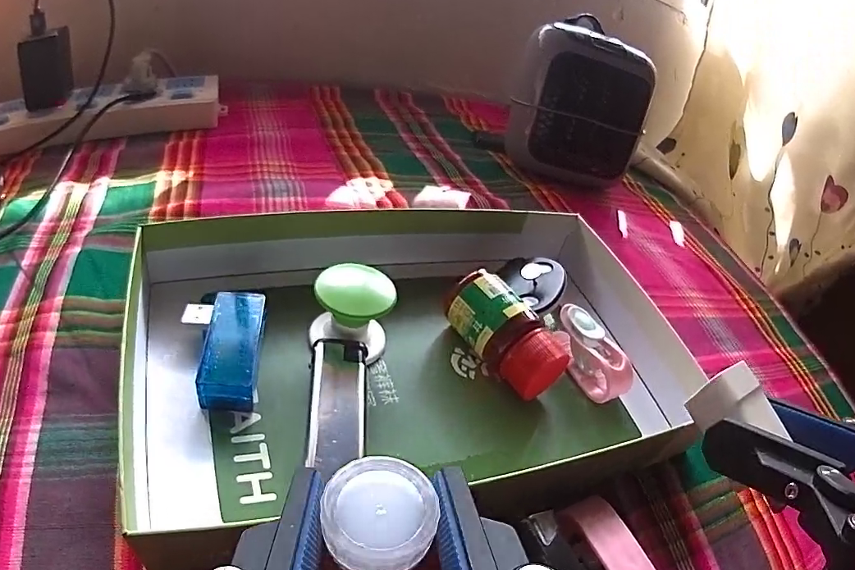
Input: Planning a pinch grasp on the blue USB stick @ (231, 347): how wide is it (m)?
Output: 0.023 m.
